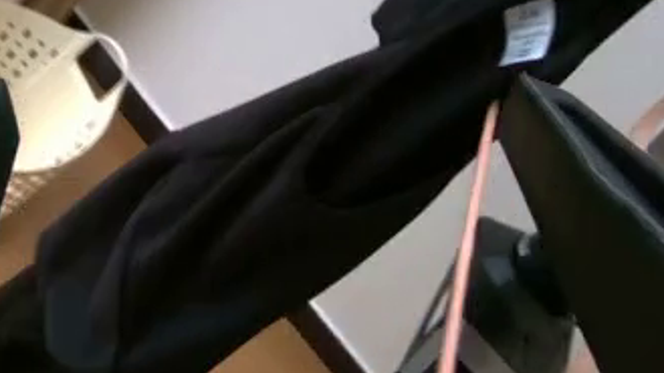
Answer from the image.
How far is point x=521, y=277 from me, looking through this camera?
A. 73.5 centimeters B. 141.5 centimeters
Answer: A
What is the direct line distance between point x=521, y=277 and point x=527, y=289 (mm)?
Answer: 13 millimeters
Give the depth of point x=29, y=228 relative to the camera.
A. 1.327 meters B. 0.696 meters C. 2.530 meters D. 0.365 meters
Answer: A
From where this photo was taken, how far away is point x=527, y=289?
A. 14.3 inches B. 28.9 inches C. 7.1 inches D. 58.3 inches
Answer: B
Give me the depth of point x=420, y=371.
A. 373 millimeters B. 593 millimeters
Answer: B
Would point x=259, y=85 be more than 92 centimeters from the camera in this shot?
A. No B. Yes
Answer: B
